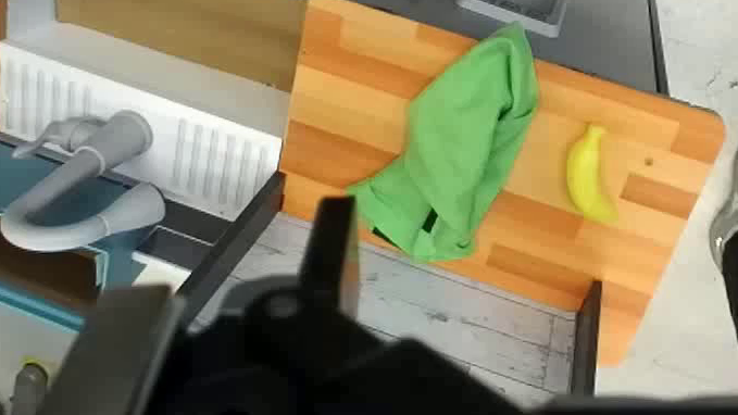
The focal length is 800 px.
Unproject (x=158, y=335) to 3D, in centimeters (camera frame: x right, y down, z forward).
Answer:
(-2.7, 1.6, 10.9)

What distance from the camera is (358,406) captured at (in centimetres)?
9.2

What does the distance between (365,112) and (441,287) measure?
185 mm

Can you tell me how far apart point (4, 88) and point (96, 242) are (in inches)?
10.40

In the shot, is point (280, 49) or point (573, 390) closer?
point (573, 390)

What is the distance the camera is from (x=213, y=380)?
11.5 centimetres

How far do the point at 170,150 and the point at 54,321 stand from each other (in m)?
0.199

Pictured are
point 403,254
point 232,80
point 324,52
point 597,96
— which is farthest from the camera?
point 232,80

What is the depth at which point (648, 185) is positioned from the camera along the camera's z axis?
69.3cm

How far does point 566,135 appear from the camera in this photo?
694mm

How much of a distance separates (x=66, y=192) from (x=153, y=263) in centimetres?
10.8

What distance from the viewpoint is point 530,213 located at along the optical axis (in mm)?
743

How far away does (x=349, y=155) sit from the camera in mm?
779

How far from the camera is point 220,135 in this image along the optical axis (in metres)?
0.838

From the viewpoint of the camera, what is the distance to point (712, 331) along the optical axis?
1363mm

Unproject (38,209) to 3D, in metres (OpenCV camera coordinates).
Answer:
(-0.283, -0.001, 0.723)

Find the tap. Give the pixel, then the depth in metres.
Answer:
(75, 172), 0.765 metres

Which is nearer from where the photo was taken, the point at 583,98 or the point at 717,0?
the point at 583,98
